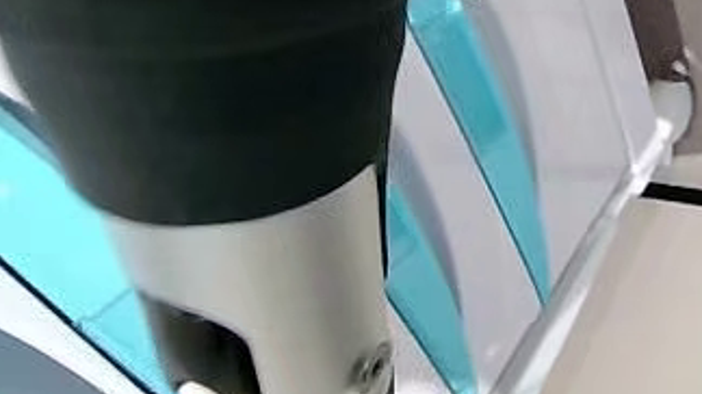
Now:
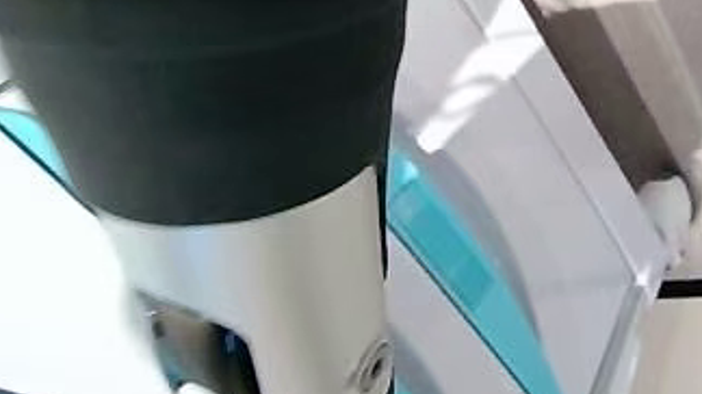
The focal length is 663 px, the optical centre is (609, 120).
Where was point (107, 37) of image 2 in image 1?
on the gripper
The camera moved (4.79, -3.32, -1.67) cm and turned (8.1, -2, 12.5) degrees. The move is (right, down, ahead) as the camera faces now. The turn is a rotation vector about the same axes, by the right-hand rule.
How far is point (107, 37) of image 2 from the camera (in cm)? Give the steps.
Same point in image 1: it moves with the camera, so can't triangulate
Estimated depth ≈ 5.4 cm
